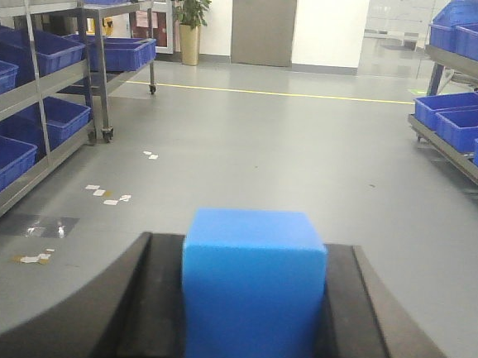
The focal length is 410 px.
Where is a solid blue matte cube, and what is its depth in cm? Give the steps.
Location: (255, 264)
Endpoints: (183, 290), (322, 294)
Span in the image = √((322 − 183)² + (294 − 290)²) = 139 px
Real span ≈ 3.2 cm
Distance = focal length × real span ÷ span in the image = 410 × 3.2 ÷ 139 = 9.4 cm
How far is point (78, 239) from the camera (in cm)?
176.9
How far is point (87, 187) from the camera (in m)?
2.19
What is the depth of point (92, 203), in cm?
203.7
